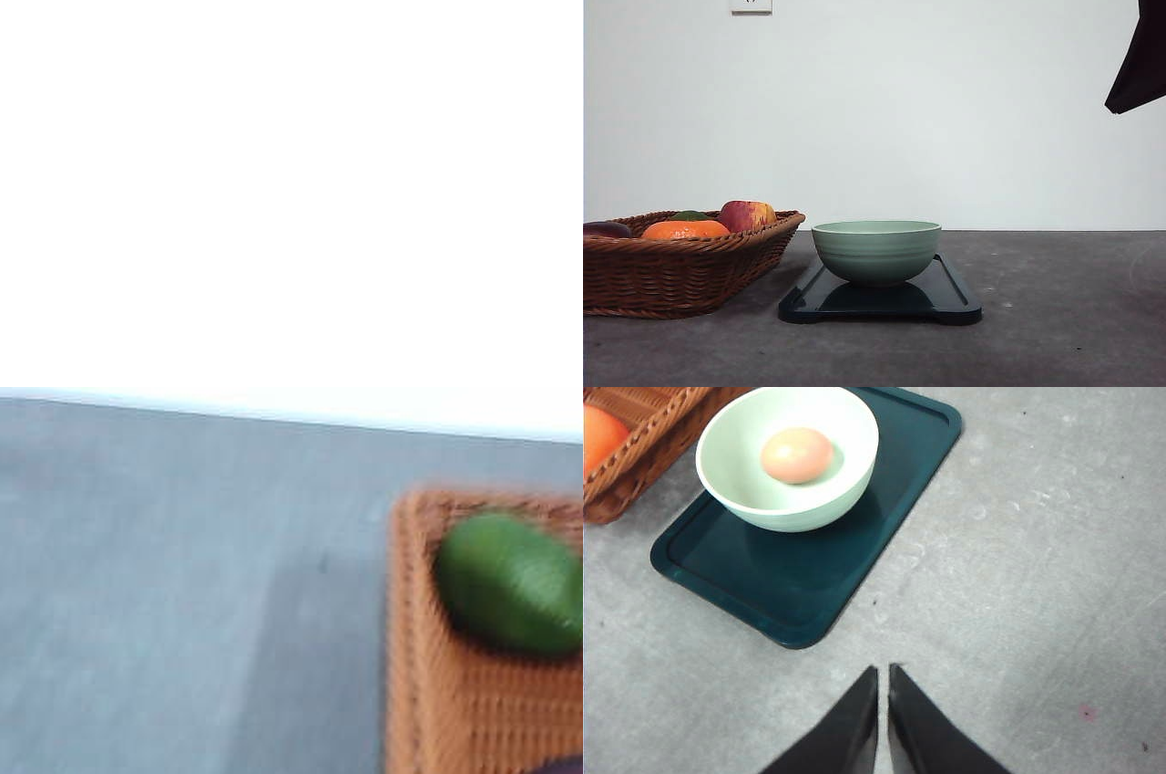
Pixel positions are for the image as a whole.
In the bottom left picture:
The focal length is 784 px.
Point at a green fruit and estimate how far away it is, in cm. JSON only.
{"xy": [516, 584], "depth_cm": 34.3}
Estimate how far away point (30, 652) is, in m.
0.37
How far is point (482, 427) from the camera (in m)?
0.71
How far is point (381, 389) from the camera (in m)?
0.69
